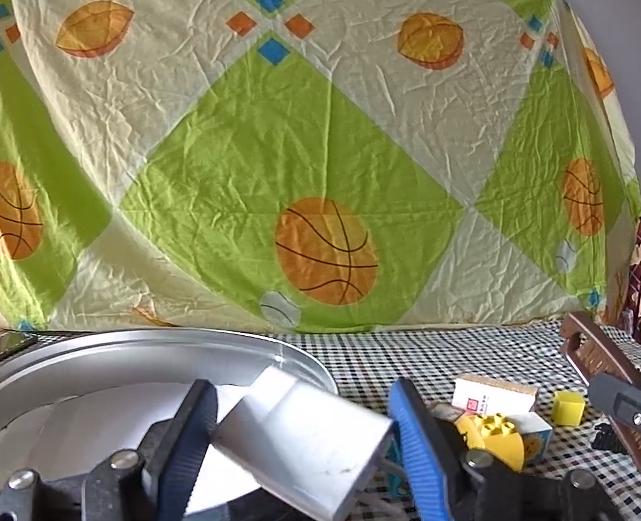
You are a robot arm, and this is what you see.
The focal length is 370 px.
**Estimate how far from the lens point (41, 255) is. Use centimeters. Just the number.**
46.2

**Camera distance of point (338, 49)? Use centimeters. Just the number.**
51.8

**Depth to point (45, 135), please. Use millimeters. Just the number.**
449

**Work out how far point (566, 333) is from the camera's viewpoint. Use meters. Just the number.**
0.169

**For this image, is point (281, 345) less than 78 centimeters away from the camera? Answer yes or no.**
yes

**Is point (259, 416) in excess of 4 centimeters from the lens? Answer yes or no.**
yes

